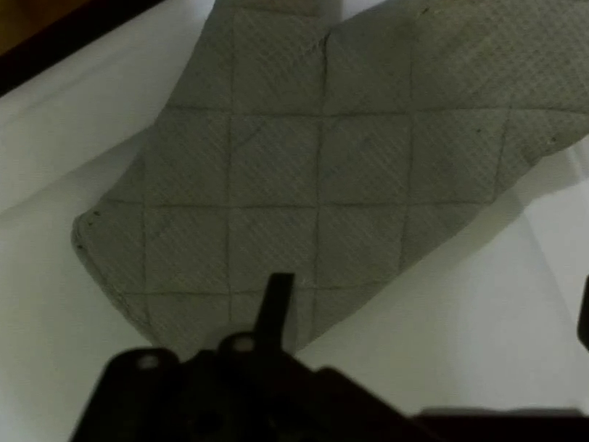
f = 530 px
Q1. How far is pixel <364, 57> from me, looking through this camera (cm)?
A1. 28.8 cm

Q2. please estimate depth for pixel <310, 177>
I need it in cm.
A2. 30.1 cm

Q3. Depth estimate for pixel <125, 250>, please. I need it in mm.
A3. 309 mm

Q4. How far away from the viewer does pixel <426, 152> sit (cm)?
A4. 29.0 cm

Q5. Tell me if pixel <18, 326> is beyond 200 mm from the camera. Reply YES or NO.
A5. YES

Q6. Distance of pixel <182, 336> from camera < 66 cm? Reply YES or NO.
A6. YES

